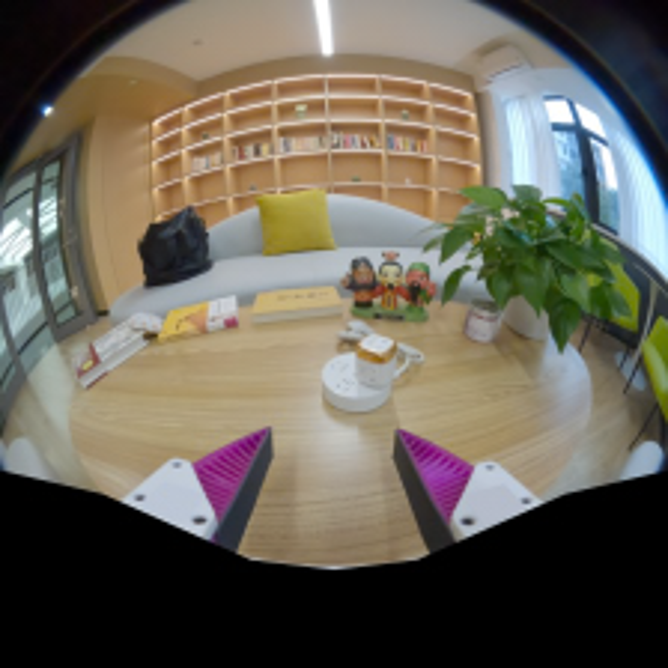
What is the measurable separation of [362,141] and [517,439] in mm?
2901

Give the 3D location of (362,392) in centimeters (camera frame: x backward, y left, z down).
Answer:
(-33.0, -3.6, 7.6)

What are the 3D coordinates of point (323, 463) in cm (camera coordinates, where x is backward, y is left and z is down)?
(-27.0, 1.2, 14.8)

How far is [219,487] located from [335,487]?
189 mm

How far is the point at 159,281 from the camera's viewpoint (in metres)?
1.013

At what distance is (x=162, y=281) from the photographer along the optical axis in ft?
3.337

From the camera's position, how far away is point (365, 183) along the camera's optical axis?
233.9 centimetres

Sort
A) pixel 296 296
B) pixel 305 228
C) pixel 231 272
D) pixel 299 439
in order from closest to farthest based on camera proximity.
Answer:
pixel 299 439, pixel 296 296, pixel 231 272, pixel 305 228

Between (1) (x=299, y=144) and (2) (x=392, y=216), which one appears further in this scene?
(1) (x=299, y=144)

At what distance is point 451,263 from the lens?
103.8cm

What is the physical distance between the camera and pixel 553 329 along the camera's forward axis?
28.3cm

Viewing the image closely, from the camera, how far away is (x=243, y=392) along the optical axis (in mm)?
376

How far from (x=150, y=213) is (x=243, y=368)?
298.7cm

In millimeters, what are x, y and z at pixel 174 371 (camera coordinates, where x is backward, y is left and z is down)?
(-416, 297, 71)

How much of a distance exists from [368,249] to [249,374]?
44.94 inches

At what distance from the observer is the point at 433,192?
2351mm

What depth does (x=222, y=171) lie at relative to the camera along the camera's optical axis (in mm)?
2327

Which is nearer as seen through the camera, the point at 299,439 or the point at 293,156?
the point at 299,439

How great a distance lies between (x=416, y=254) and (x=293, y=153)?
1916 millimetres

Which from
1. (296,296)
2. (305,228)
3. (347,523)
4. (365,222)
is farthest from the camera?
(365,222)

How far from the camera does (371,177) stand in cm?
241.8

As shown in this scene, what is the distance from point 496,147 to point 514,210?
2.875 m

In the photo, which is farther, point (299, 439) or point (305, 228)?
point (305, 228)
